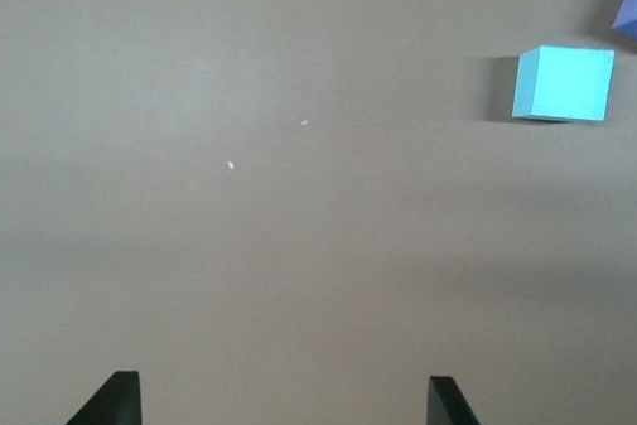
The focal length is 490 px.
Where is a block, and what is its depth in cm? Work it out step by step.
Position in the image: (561, 81)
Edges: (561, 119), (565, 48)
Size in the image = sqrt((565 - 561)**2 + (119 - 48)**2) = 71 px
Actual size ~ 6.0 cm
Distance from the camera = focal length * actual size / size in the image = 490 * 6.0 / 71 = 41.4 cm
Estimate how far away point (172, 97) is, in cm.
50.7
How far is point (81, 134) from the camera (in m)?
0.522
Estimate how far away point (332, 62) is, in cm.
48.8
